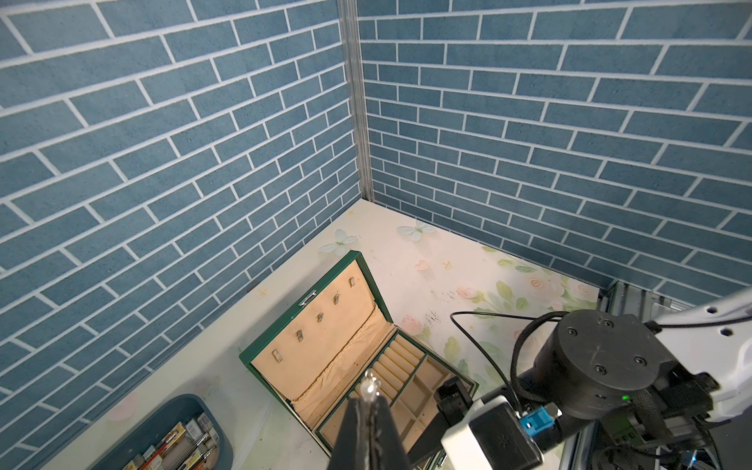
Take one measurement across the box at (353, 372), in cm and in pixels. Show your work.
Actual size ~ 22.6 cm
Opposite edges: (299, 421), (401, 330)
Apparent size = sqrt((401 - 299)**2 + (421 - 330)**2) = 137 px
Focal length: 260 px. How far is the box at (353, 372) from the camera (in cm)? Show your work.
Distance = focal length * actual size / apparent size = 260 * 22.6 / 137 = 42.9 cm
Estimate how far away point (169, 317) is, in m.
0.573
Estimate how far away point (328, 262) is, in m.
0.745
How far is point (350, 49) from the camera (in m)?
0.675
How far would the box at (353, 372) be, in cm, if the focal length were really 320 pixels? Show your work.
Distance = focal length * actual size / apparent size = 320 * 22.6 / 137 = 52.8 cm
